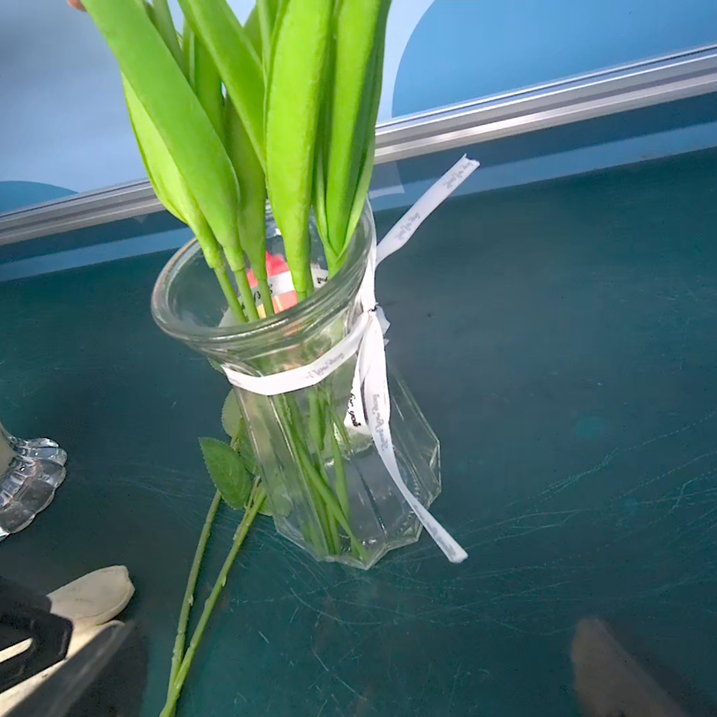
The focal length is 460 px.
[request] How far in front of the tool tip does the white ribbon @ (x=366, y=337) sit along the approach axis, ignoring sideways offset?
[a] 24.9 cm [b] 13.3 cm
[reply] b
